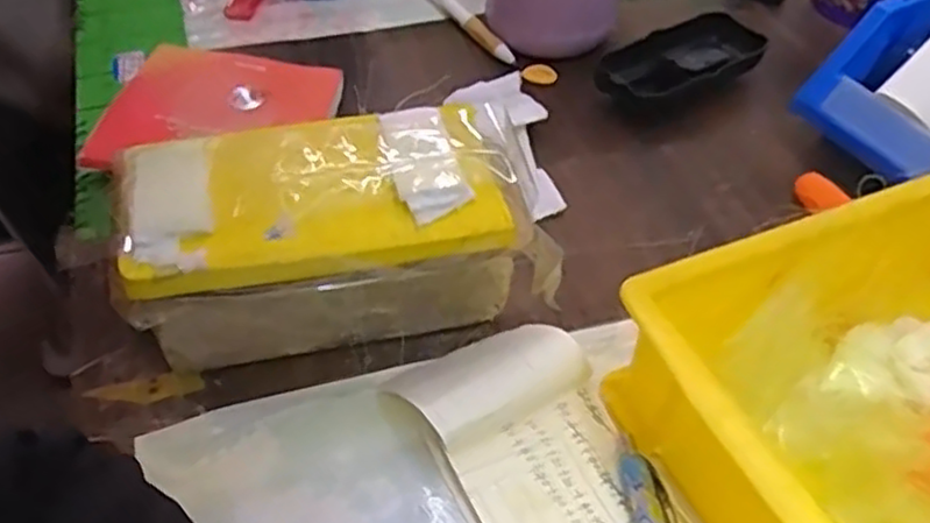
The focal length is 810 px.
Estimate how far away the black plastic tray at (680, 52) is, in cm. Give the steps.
Opposite edges: (599, 90), (758, 33)
Physical span ≈ 10.8 cm
Span in the image = sqrt((758 - 599)^2 + (90 - 33)^2) = 169 px
Distance from the camera = focal length * physical span / span in the image = 810 * 10.8 / 169 = 51.8 cm
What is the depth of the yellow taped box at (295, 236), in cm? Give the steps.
Opposite edges: (110, 268), (528, 210)
Physical span ≈ 18.7 cm
Span in the image = sqrt((528 - 110)^2 + (268 - 210)^2) = 422 px
Distance from the camera = focal length * physical span / span in the image = 810 * 18.7 / 422 = 35.9 cm
